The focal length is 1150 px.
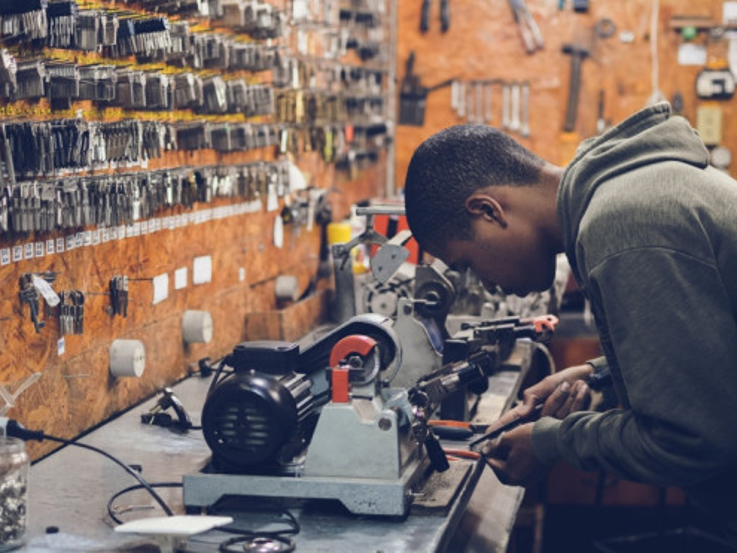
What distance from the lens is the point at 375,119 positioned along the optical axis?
555 centimetres

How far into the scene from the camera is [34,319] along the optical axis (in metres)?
2.38

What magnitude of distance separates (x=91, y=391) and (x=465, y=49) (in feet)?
12.3

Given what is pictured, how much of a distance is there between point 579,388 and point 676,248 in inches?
30.2

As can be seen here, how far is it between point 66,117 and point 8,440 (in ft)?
2.71

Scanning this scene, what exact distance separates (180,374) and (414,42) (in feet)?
10.5

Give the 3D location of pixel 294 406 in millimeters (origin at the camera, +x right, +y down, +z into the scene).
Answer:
(-133, 232, 2064)

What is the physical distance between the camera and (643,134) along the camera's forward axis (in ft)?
5.95

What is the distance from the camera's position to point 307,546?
1912 millimetres

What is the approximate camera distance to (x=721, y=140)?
5784 millimetres

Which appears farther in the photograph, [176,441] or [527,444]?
[176,441]

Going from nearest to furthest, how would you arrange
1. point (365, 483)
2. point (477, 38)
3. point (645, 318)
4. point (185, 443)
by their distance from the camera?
point (645, 318)
point (365, 483)
point (185, 443)
point (477, 38)

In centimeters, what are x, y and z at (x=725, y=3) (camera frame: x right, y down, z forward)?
(178, -135, 574)

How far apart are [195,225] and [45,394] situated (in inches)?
38.9

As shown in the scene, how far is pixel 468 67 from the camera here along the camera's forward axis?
598 centimetres

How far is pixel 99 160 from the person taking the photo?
8.57 feet

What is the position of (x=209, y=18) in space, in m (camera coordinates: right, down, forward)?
(-0.46, -0.75, 3.34)

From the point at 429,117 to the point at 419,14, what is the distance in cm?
53

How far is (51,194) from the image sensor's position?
7.72 feet

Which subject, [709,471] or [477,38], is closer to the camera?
[709,471]

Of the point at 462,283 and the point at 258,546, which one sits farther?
the point at 462,283

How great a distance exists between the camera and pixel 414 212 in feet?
6.82

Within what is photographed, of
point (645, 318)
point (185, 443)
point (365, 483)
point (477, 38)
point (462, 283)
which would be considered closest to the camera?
point (645, 318)
